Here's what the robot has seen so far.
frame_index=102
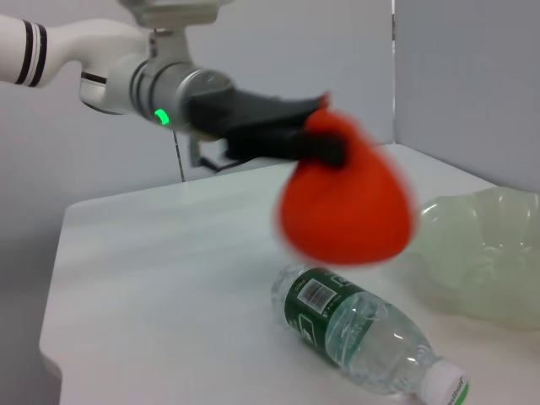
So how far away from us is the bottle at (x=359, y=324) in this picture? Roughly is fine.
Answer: 0.38 m.
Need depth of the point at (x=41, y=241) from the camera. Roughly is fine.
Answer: 0.84 m.
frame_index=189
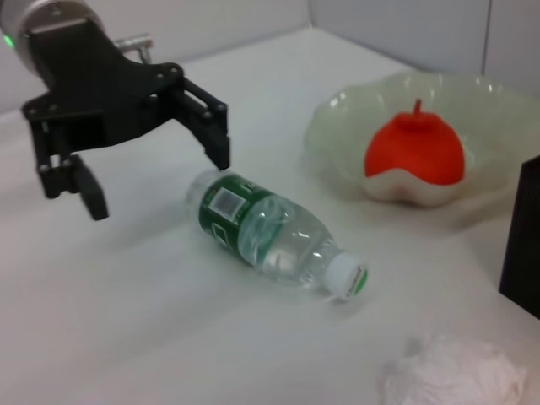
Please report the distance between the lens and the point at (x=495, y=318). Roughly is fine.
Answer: 0.36 m.
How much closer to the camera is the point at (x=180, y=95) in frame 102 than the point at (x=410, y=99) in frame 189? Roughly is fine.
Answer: 0.16 m.
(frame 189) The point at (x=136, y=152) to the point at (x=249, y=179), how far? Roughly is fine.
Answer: 0.17 m.
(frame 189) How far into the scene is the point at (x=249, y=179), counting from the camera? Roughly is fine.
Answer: 0.55 m.
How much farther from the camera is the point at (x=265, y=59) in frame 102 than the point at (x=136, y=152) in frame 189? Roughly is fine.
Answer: 0.22 m.
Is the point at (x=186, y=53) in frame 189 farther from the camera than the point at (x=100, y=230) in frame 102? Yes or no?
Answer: Yes.
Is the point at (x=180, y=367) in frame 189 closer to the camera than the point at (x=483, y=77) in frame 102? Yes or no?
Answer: Yes.
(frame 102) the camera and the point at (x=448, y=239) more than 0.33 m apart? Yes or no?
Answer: Yes.
